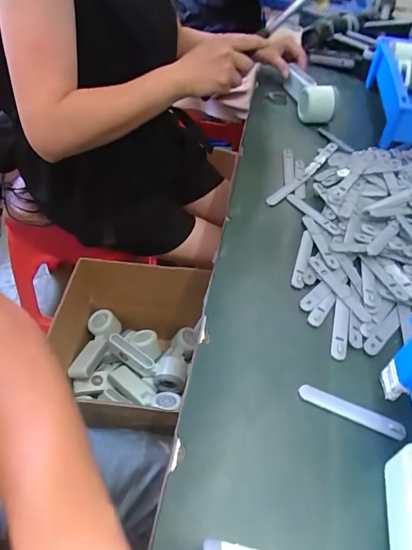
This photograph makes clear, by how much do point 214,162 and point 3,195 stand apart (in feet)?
1.510

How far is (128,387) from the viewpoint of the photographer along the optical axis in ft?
2.498

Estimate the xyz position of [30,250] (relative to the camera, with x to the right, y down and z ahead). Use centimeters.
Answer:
(-38.7, -5.3, 87.3)

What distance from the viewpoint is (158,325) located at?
34.24 inches

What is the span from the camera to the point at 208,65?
56.2cm

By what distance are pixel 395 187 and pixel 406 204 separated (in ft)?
0.114

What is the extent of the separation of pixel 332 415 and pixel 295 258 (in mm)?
187

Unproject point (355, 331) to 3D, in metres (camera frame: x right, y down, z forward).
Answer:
(0.155, 0.059, 0.411)

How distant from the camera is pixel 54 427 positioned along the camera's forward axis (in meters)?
0.252

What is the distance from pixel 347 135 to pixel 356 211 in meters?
0.229

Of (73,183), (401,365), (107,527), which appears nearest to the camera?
(107,527)

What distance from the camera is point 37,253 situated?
87.3cm

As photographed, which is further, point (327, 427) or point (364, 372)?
point (364, 372)

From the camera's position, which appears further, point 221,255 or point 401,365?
point 221,255

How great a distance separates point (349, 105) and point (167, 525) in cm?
68.7

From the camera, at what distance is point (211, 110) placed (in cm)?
117.2

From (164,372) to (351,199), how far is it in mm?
457

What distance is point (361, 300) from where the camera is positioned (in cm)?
43.7

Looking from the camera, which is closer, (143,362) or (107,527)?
(107,527)

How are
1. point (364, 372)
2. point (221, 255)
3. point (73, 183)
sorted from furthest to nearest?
point (73, 183)
point (221, 255)
point (364, 372)

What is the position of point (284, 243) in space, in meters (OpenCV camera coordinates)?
(0.097, -0.039, 0.488)

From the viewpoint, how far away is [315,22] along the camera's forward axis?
848mm

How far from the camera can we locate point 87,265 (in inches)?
29.24
